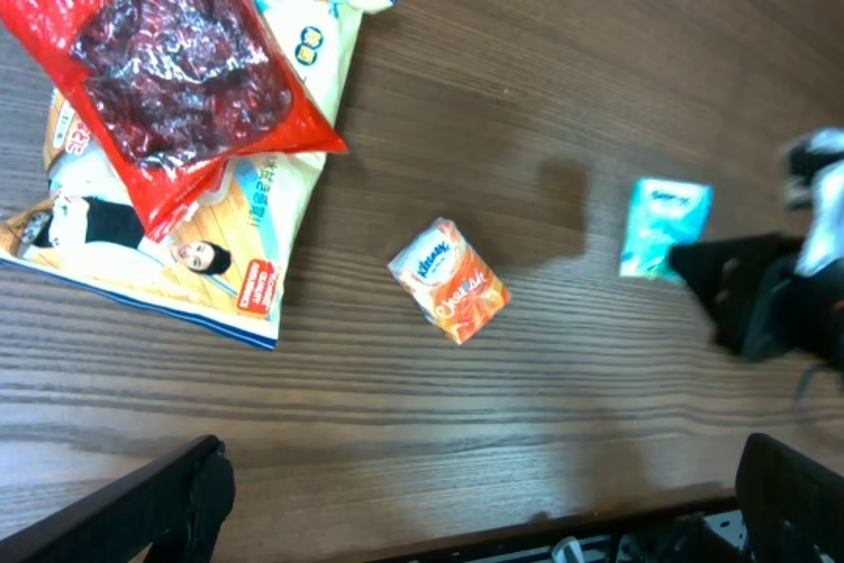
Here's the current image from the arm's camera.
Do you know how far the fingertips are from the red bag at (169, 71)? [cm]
About 22.7 cm from the red bag at (169, 71).
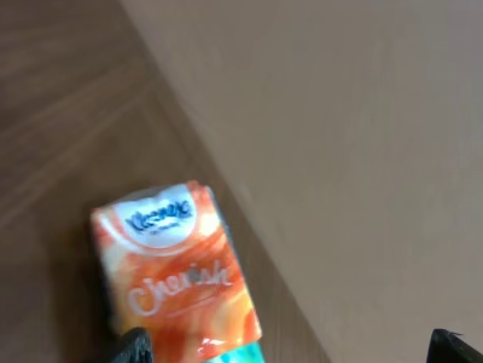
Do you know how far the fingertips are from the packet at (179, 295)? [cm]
About 7.9 cm from the packet at (179, 295).
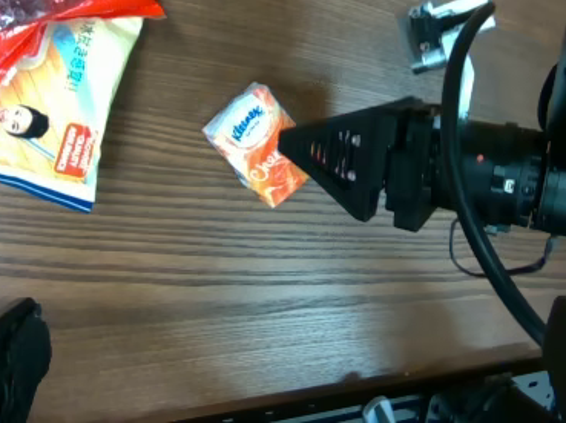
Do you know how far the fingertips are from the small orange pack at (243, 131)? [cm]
About 23.7 cm from the small orange pack at (243, 131).
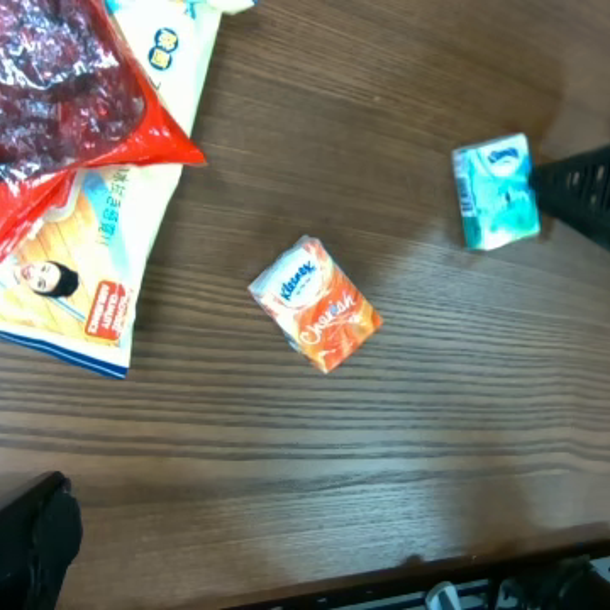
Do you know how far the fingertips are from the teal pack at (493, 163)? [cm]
About 33.1 cm from the teal pack at (493, 163).
